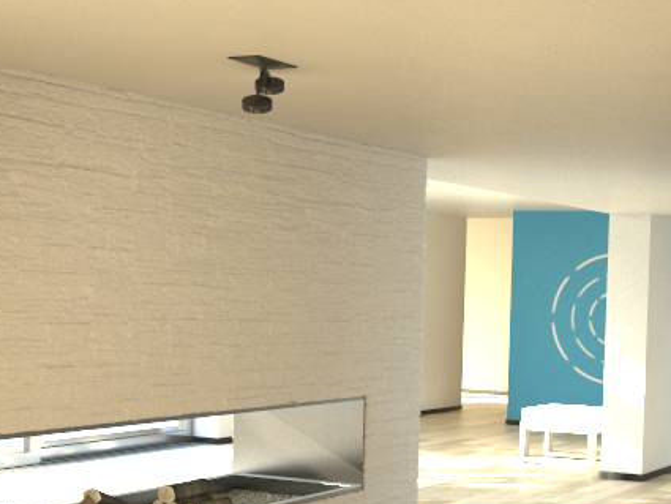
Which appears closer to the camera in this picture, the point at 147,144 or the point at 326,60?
the point at 326,60

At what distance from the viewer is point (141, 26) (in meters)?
3.47

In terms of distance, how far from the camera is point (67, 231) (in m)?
4.42

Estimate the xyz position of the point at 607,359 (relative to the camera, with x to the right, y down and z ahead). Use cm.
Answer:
(199, 79, 1014)

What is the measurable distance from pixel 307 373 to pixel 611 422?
5033 millimetres

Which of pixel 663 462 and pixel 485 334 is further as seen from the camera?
pixel 485 334

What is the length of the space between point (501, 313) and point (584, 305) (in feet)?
15.3

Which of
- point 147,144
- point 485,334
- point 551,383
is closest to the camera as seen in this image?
point 147,144

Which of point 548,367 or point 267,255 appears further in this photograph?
point 548,367

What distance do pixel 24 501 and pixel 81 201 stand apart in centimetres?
458

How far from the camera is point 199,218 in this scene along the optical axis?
4.99m

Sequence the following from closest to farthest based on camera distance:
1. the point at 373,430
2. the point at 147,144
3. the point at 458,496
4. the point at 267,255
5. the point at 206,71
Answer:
the point at 206,71
the point at 147,144
the point at 267,255
the point at 373,430
the point at 458,496

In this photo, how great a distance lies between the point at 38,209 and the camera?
170 inches

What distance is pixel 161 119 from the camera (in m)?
4.83

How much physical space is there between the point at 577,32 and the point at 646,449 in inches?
285

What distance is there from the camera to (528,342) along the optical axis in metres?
14.2

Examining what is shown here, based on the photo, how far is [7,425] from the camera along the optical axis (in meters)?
4.20

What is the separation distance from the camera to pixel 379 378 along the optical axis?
6132 mm

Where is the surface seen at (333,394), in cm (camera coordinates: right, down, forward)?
(-1, 59, 579)

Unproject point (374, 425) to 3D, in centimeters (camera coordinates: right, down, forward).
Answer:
(17, 76, 610)

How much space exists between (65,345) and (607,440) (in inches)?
254

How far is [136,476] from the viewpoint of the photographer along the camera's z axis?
9.82 metres

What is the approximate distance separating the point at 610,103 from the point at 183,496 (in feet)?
7.62
